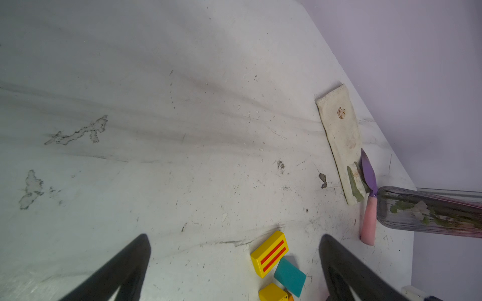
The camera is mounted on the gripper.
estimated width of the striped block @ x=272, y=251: 3.3 cm
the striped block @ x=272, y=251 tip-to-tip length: 6.0 cm
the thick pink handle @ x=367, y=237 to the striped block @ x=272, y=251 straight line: 29.1 cm
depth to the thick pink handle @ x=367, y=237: 38.4 cm
